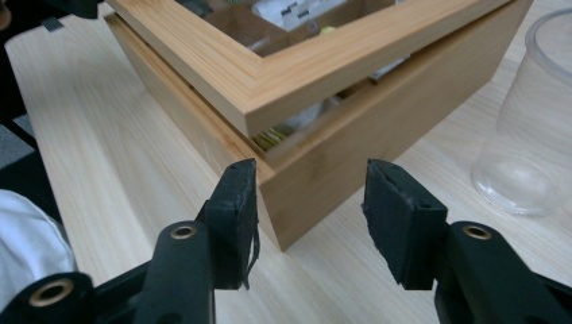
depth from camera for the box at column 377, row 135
16.4 cm

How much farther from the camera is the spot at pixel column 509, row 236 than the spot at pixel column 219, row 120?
2.2 cm

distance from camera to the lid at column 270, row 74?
12.0 cm

